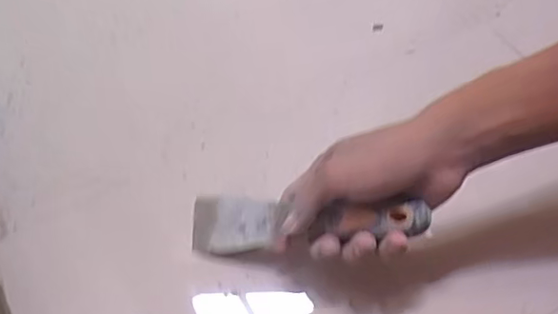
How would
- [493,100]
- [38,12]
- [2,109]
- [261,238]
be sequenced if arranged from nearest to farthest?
[493,100], [261,238], [2,109], [38,12]

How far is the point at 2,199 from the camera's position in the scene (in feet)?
1.724

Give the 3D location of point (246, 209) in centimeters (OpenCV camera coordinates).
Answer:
(-2.7, 4.4, 46.5)

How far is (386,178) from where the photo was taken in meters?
0.380

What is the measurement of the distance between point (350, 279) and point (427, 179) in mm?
118

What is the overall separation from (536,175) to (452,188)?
0.528 ft

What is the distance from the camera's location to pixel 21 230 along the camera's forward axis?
498mm

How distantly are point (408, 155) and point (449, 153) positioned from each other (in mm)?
28

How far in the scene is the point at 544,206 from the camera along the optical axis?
0.507 metres

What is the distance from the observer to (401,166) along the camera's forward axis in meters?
0.377

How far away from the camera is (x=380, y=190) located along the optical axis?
0.385 meters

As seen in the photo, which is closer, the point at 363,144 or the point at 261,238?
the point at 363,144

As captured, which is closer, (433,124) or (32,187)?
(433,124)

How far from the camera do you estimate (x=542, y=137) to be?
38.4 cm

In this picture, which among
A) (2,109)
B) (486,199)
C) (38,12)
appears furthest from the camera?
(38,12)

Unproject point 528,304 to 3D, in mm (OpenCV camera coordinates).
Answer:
(199, 118, 451)

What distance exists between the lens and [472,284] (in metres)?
0.459

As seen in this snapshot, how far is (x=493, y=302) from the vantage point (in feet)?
1.482

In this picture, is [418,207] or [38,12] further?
[38,12]

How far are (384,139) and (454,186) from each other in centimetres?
6.1

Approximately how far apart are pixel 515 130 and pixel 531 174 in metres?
0.155

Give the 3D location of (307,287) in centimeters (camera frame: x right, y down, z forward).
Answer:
(2.3, 10.5, 45.4)

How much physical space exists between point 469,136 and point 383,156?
58mm
